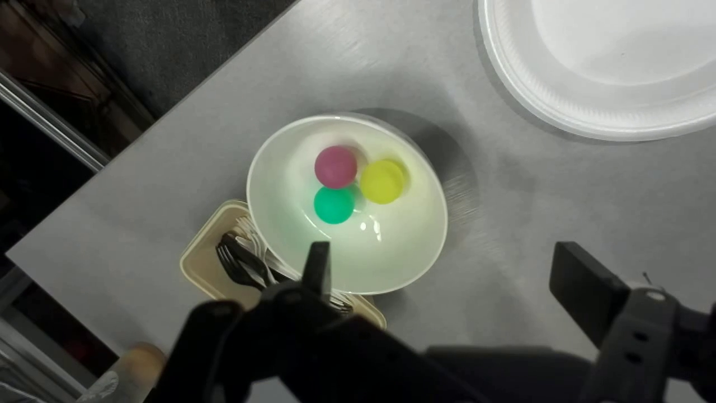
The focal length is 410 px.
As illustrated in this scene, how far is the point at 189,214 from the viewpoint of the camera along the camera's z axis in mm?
499

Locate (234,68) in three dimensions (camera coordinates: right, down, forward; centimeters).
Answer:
(-11.9, -12.7, 38.8)

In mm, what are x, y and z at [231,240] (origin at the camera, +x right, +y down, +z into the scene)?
(-151, 45, 485)

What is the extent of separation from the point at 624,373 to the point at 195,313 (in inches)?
3.86

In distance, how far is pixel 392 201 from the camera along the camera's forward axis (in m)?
0.402

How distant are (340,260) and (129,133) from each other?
1246 millimetres

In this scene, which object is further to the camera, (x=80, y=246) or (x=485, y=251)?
(x=80, y=246)

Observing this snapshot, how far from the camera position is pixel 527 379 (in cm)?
8.7

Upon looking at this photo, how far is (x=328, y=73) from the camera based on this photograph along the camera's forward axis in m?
0.369

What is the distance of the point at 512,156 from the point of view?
14.31 inches

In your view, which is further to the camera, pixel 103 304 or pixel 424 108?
pixel 103 304

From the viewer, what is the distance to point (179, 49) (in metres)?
1.241

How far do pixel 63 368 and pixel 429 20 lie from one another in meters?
0.862

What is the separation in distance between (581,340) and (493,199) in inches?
7.74

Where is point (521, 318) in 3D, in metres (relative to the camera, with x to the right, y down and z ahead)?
(0.176, 0.127, 0.450)

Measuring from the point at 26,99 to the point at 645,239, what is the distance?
123.4cm

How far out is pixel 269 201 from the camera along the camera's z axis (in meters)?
0.386

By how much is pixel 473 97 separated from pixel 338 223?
0.166 meters

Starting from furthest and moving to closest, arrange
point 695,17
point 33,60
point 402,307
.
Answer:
point 33,60, point 402,307, point 695,17

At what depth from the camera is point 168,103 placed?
1345 mm

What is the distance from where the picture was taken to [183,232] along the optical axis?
51.8cm

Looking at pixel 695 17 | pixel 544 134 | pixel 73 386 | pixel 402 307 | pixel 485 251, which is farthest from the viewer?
pixel 73 386
